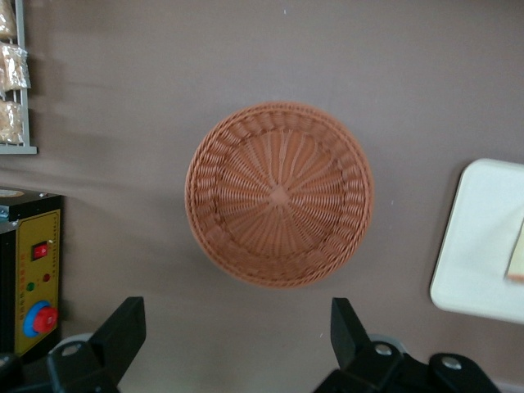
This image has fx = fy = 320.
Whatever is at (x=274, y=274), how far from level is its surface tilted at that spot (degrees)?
approximately 53 degrees
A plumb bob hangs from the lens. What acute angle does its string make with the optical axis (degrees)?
approximately 9 degrees
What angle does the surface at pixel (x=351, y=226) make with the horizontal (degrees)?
approximately 54 degrees
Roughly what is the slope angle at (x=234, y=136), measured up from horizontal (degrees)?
approximately 54 degrees
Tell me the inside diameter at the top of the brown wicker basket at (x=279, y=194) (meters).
approximately 0.274 m
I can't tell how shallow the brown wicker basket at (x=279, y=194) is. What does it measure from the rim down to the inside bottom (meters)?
approximately 0.045 m
